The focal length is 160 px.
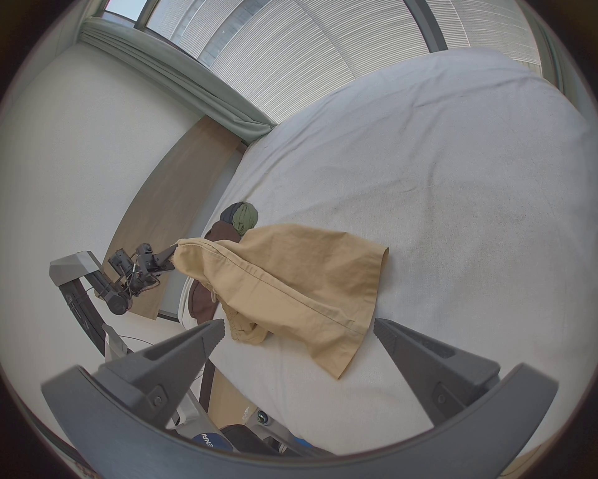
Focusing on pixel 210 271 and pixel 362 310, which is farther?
pixel 210 271

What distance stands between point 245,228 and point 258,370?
1.397 ft

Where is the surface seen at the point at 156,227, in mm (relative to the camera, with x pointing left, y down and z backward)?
(826, -71, -751)

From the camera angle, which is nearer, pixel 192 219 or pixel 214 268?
pixel 214 268

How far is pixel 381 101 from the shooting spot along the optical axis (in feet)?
1.375

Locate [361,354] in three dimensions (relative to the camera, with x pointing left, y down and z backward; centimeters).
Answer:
(-8.9, 16.3, -19.0)

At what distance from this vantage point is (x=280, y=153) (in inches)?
27.57

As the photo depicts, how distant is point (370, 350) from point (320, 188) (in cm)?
36.2

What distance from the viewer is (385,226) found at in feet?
0.826

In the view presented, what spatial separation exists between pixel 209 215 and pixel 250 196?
1.776ft

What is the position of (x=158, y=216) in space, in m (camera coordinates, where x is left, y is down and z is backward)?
(0.829, -0.136, -0.760)

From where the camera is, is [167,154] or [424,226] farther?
[167,154]

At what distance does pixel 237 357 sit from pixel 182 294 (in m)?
0.649

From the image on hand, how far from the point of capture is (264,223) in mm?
511

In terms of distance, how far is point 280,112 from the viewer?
1070mm

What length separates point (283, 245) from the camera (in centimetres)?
28.6

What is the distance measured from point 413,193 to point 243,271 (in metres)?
0.336

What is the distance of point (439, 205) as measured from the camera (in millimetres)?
201

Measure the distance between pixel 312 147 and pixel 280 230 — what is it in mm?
414

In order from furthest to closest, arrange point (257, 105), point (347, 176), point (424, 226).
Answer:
point (257, 105) → point (347, 176) → point (424, 226)

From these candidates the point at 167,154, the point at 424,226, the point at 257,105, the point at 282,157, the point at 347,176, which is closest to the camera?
the point at 424,226

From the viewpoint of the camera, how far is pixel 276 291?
0.249 m

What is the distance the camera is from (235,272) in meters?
0.288
